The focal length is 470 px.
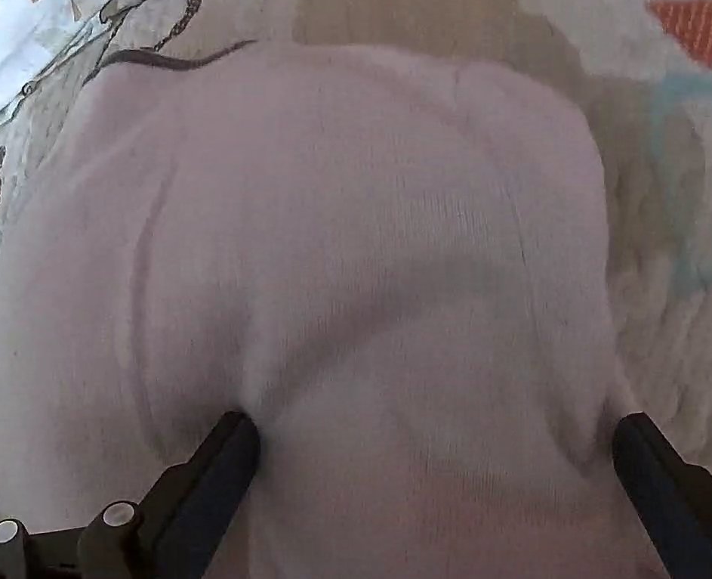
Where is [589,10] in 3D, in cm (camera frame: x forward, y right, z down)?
(16.2, 9.9, -12.7)

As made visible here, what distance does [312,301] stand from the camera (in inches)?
4.46

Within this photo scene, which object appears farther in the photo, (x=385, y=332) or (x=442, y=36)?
(x=442, y=36)

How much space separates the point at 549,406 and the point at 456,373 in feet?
0.08

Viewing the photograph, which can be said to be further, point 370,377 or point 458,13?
point 458,13

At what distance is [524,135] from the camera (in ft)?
0.39

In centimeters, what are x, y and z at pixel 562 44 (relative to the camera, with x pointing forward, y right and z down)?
(16.2, 8.3, -10.4)

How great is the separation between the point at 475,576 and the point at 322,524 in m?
0.04

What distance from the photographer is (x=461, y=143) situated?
0.12 metres

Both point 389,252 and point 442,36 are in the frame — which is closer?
point 389,252

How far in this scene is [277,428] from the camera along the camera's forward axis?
115 mm

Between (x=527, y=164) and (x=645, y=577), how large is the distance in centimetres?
11.6

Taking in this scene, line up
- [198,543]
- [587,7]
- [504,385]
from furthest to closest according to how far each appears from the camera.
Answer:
1. [587,7]
2. [504,385]
3. [198,543]

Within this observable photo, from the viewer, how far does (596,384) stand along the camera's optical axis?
10.1cm

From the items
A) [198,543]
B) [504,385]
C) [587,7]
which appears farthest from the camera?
[587,7]

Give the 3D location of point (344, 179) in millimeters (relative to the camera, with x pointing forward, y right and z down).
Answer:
(121, -3, -29)

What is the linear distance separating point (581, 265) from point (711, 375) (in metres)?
0.06

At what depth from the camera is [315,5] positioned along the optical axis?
211mm

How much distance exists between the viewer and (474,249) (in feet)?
0.35

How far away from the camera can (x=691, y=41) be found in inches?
5.65

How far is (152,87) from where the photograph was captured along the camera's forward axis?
0.17m

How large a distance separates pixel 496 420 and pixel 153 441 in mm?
95

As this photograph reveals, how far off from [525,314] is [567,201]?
1.27 inches
